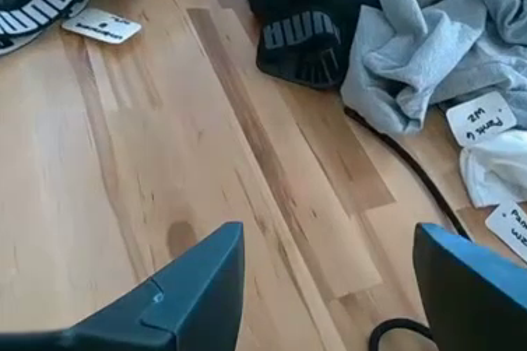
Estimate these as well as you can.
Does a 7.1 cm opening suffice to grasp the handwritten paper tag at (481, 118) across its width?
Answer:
Yes.
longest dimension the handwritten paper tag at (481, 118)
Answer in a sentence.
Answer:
My estimate is 4.9 cm.
